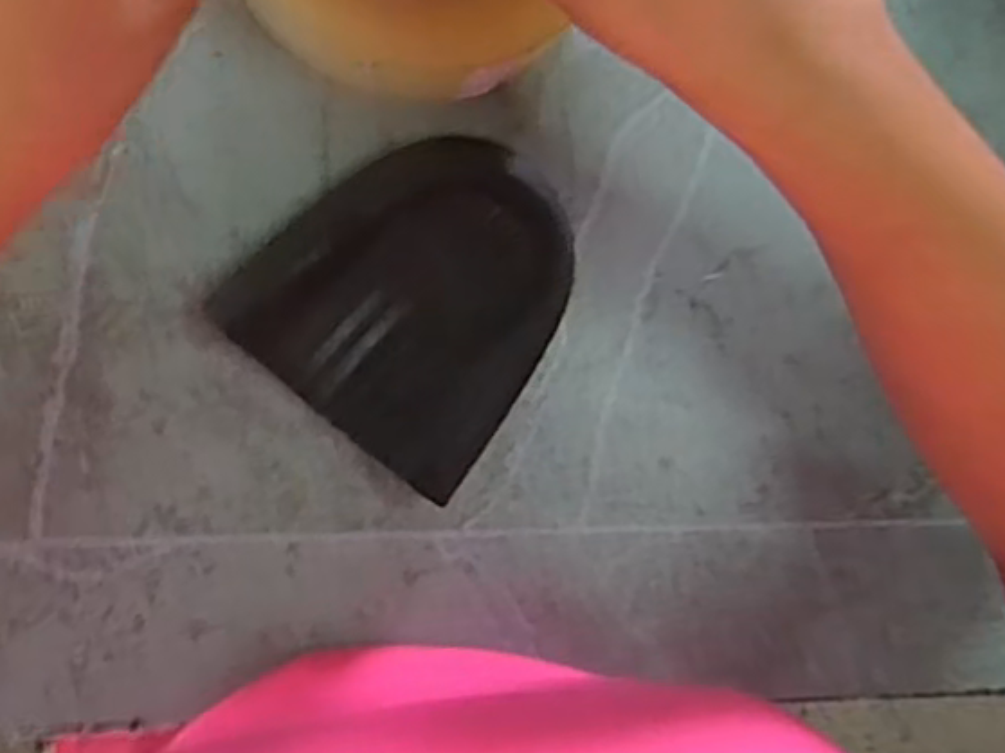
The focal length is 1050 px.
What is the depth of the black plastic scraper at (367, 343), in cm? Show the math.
Endpoints: (511, 154), (303, 404)
Actual size ≈ 10.8 cm
Size in pixels = √((511 - 303)² + (404 - 154)²) = 325 px
Distance = focal length × actual size / size in pixels = 1050 × 10.8 / 325 = 34.9 cm
